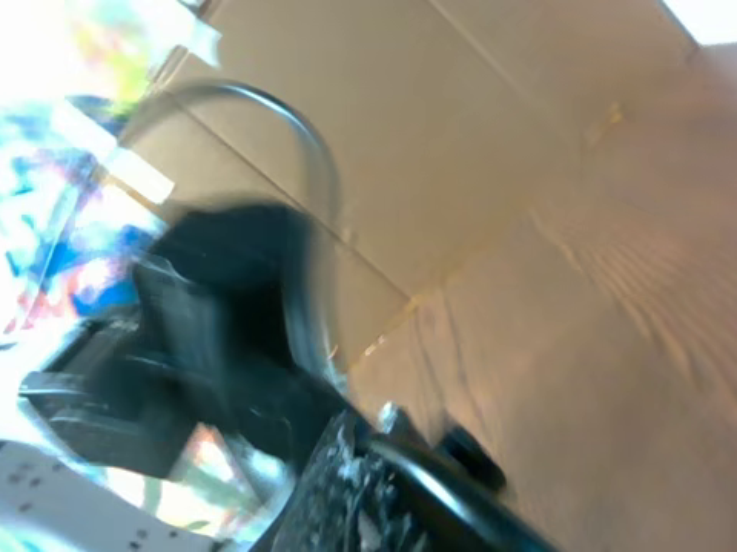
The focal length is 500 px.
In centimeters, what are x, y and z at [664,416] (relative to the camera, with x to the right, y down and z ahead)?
(22.3, 10.6, 38.0)

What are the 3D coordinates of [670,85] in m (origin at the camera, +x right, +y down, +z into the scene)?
(0.435, -0.276, 0.725)

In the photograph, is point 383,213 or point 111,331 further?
point 383,213

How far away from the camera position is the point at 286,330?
0.609 feet

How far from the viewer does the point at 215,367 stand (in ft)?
0.612

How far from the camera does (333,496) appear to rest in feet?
0.212

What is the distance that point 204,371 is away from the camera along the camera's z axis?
0.630 feet

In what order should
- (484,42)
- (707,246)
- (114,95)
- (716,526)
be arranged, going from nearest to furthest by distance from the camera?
(716,526) → (707,246) → (484,42) → (114,95)

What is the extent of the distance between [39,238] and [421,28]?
774mm

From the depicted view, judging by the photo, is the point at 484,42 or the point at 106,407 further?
the point at 484,42

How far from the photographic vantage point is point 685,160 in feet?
1.881

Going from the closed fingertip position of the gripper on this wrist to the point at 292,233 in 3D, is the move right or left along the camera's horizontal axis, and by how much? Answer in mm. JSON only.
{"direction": "left", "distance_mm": 26}

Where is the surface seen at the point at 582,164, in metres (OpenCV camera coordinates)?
(0.330, -0.172, 0.776)

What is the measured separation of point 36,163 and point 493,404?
0.856 m

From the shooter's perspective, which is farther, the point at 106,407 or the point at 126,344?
the point at 126,344

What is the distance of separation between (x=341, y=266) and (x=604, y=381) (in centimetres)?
54.0

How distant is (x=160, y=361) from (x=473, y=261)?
70.9 cm

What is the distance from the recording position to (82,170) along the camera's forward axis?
0.860m

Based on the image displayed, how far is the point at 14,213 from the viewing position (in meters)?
0.888

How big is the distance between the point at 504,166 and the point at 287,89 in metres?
0.375

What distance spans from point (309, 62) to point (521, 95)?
0.338 m

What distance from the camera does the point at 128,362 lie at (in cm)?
22.9

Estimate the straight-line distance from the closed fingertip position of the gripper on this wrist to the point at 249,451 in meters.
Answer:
0.126

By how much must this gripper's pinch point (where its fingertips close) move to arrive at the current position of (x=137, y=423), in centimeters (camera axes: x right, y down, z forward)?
(-9.8, 3.0, 11.8)

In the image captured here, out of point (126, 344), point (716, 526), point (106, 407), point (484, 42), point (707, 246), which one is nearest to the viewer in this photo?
point (106, 407)

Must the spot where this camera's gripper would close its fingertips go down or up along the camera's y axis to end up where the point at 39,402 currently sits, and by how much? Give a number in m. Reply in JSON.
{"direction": "down", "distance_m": 0.024}

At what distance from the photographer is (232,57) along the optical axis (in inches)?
30.82
